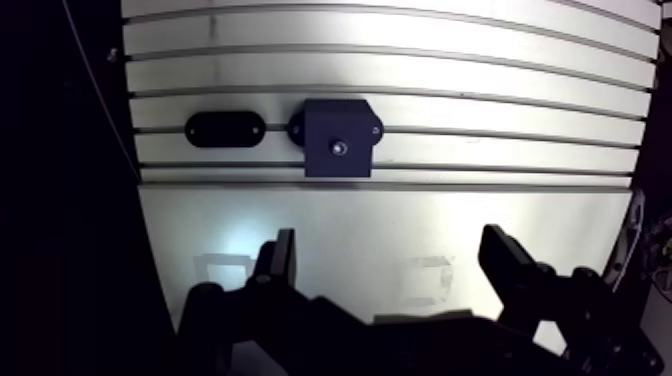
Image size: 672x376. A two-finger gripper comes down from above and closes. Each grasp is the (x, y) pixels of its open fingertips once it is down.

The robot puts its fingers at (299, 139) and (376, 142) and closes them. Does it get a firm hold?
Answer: Yes

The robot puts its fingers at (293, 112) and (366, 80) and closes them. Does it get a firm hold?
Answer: No

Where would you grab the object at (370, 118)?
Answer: [[298, 138], [377, 138]]

